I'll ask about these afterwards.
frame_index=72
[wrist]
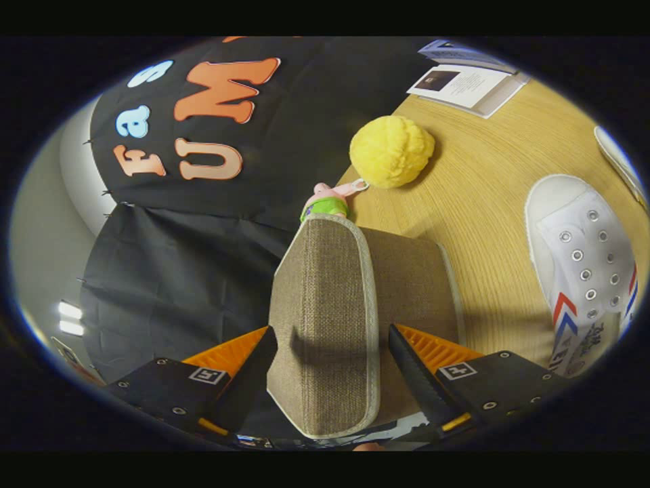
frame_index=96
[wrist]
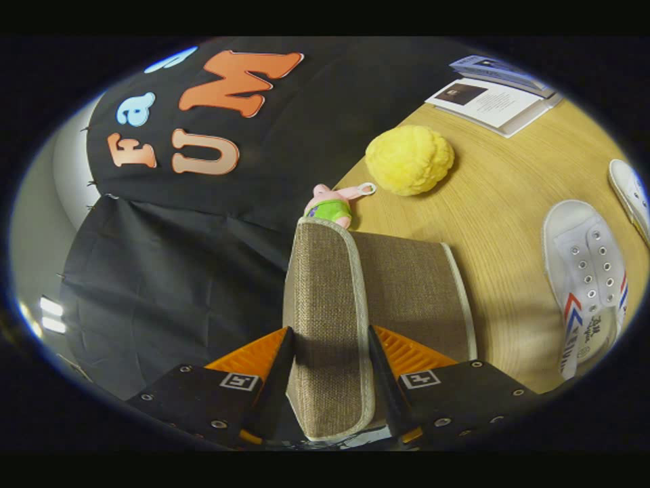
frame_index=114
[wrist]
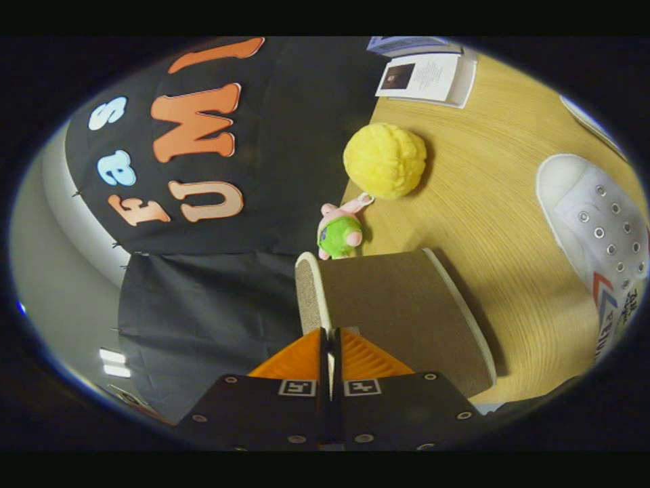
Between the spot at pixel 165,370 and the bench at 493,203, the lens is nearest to the bench at 493,203.
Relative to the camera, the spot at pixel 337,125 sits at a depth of 58.2 cm.
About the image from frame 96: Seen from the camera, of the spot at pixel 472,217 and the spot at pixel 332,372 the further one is the spot at pixel 472,217.
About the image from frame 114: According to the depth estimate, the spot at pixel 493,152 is 17.5 cm from the camera.
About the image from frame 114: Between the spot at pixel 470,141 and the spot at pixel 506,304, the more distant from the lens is the spot at pixel 470,141.
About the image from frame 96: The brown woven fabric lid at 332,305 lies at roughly 14.3 cm from the camera.
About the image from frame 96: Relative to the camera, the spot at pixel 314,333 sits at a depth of 13.0 cm.
